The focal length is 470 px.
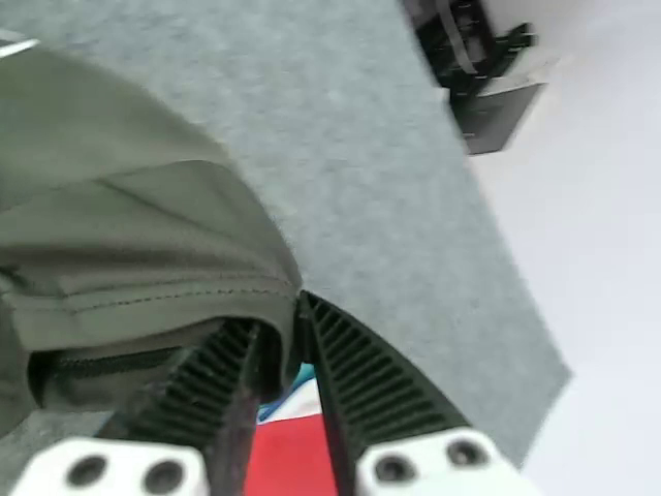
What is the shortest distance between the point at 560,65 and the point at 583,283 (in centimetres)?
72.1

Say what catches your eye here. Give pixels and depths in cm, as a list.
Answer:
- olive shirt [135, 259]: 13.9 cm

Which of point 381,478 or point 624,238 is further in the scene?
point 624,238

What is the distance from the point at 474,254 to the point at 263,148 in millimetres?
259

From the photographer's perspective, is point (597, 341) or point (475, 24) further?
point (475, 24)

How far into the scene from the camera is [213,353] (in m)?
0.108

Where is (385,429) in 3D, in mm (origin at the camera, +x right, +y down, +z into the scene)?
(11, 34, 86)

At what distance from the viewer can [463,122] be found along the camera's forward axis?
1.303 meters

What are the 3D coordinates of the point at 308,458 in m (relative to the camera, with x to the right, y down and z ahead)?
(-0.010, 0.131, 0.286)

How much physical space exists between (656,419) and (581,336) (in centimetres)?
14.1

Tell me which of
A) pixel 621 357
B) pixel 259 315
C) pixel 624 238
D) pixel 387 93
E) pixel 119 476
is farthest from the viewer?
pixel 624 238

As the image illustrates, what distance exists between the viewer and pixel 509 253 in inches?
20.43

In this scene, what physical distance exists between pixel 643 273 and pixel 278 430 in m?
0.635

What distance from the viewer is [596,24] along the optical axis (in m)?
1.215

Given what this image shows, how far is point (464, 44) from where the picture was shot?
145.3 cm

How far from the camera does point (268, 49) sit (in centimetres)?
33.1

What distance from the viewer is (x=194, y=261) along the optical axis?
139 mm

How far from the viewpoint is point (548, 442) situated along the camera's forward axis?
1.907 ft
